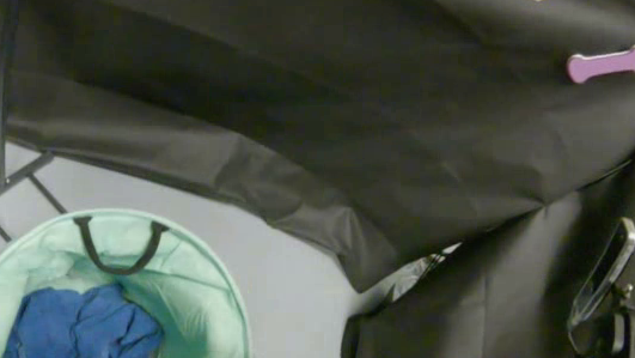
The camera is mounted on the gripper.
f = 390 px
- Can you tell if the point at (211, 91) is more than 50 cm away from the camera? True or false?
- True
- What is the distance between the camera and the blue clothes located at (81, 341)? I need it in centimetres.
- 41.6 cm from the camera.
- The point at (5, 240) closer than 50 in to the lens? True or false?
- True
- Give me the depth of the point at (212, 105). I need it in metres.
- That's 0.752 m.
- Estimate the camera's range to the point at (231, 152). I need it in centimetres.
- Looks like 88.5 cm.
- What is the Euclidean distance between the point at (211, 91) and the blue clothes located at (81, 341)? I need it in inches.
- Estimated: 22.1 in.
